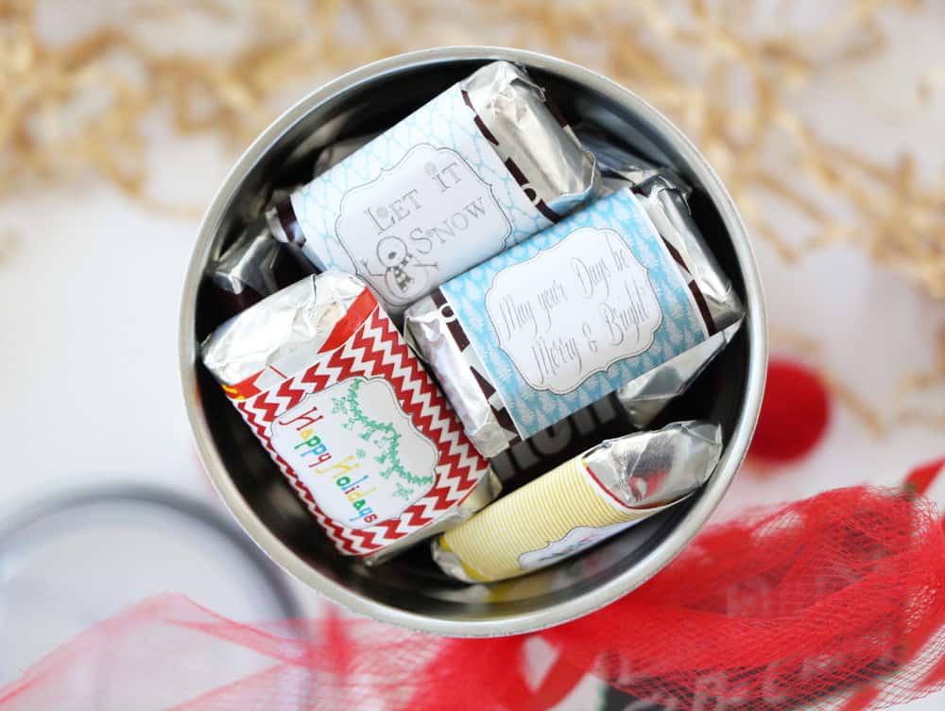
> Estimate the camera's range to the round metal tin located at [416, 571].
23.0 centimetres
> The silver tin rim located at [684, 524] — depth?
20.7 centimetres
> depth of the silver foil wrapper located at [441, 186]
21.1 centimetres
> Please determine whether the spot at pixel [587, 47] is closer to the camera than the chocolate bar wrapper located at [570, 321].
no
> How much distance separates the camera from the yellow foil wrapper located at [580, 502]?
20.7 centimetres
